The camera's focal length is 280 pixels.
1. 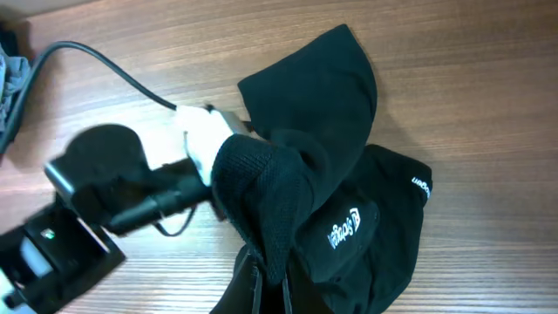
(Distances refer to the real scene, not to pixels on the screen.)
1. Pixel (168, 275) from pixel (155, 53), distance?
15.4in
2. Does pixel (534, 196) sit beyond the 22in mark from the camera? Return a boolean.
false
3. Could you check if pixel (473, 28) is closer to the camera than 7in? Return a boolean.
false
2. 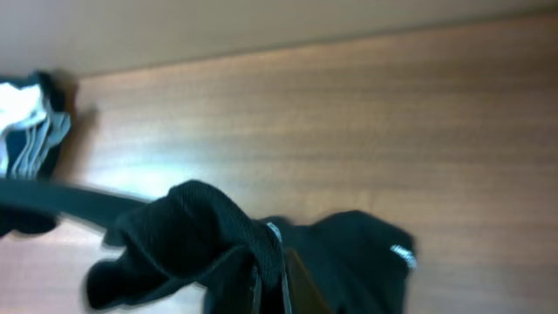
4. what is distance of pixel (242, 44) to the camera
21.5in
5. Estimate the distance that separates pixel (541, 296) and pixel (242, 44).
23.1in
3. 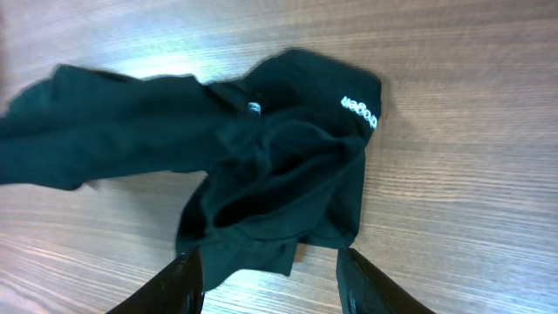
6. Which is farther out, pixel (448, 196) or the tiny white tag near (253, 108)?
the tiny white tag near (253, 108)
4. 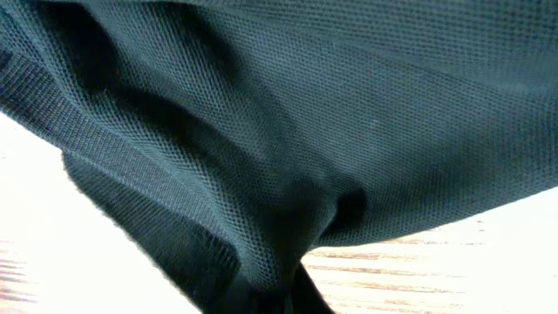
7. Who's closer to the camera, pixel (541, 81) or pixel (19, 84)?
pixel (541, 81)
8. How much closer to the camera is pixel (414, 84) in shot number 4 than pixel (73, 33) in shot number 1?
19.7in
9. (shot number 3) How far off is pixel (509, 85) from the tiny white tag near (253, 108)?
8.3in
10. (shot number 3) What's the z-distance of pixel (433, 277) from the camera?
10.0in
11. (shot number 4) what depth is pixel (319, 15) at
2.6in
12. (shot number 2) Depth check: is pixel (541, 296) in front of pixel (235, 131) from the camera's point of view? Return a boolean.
true
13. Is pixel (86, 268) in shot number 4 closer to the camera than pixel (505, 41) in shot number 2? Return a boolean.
true
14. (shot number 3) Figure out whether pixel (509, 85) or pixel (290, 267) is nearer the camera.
pixel (509, 85)
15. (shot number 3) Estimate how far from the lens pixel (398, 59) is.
9.4in
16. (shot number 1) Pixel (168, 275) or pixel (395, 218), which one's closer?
pixel (395, 218)
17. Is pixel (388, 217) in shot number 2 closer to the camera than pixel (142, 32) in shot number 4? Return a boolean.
false
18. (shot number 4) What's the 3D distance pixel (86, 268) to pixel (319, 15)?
6.5in
